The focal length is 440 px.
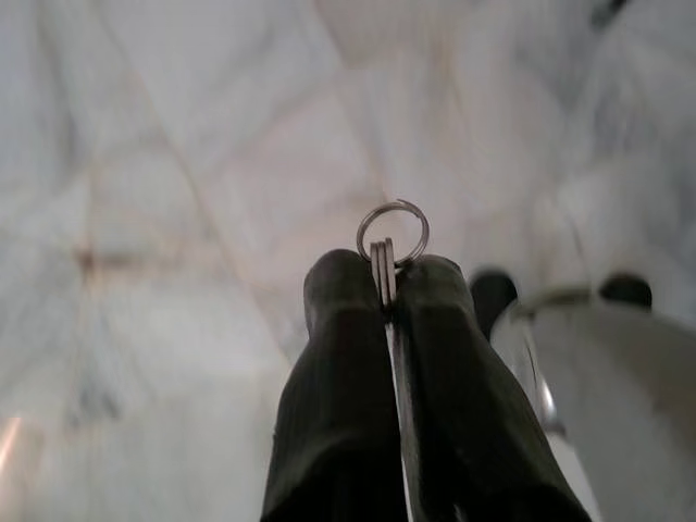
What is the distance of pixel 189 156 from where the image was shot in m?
0.677

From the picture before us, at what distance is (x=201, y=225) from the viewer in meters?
0.682

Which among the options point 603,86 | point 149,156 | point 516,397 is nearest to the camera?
point 516,397

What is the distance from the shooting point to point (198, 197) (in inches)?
26.75

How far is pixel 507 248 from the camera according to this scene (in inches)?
24.64

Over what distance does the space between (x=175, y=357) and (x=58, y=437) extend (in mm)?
279

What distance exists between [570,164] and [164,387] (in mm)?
705

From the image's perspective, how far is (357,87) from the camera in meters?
0.638

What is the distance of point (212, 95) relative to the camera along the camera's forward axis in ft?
2.185

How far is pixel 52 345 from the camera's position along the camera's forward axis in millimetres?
740

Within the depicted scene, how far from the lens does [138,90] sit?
0.683 m

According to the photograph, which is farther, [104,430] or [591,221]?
[104,430]

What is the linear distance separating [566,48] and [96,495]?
1.034 meters

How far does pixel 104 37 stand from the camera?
687 mm

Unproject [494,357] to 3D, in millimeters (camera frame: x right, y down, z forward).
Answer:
(22, 15, 67)

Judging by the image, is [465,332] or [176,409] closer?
[465,332]

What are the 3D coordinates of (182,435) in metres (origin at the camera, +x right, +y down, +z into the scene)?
(-0.275, 0.286, 0.715)

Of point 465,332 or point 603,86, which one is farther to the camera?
point 603,86

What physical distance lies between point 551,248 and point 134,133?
65.5 centimetres

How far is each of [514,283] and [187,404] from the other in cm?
54.3

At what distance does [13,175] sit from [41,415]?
16.33 inches

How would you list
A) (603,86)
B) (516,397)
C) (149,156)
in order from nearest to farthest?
1. (516,397)
2. (603,86)
3. (149,156)

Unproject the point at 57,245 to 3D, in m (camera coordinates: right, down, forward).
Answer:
(-0.487, -0.026, 0.724)
